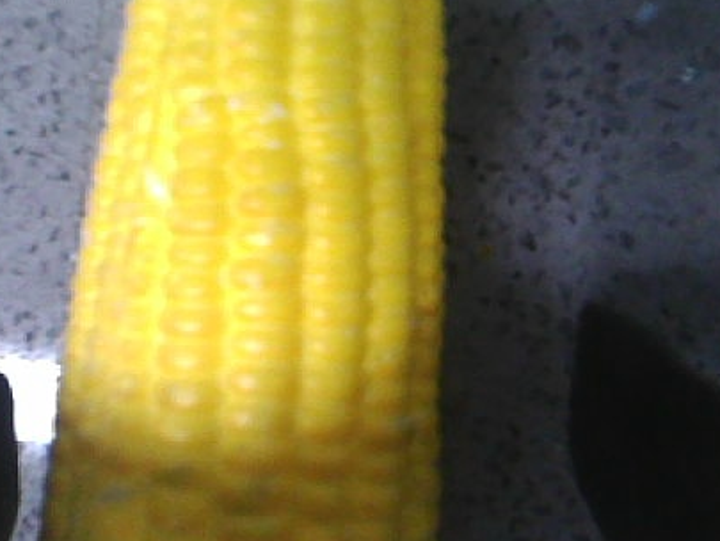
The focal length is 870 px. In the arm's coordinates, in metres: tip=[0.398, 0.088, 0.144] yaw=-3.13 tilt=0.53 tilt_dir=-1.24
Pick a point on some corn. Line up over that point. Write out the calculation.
Corn: pixel (246, 460)
Spot straight below the gripper: (304, 408)
Gap right in the image ≈ -0.002 m
Gap up in the image ≈ -0.003 m
Image right, in the arm's axes = (cos(yaw), sin(yaw)) = (cos(-3.13), sin(-3.13)) = (-1.000, -0.012)
Image up, in the arm's axes = (-sin(yaw), cos(yaw)) = (0.012, -1.000)
Move = gap right * image right + gap up * image up = -0.002 * (-1.000, -0.012) + (-0.003) * (0.012, -1.000) = (0.002, 0.003) m
Goal = tip + move = (0.398, 0.088) + (0.002, 0.003) = (0.400, 0.091) m
Length of the move = sqrt(0.002^2 + 0.003^2) = 0.004 m
Already lined up (within 0.02 m)? 0.004 < 0.02, so yes
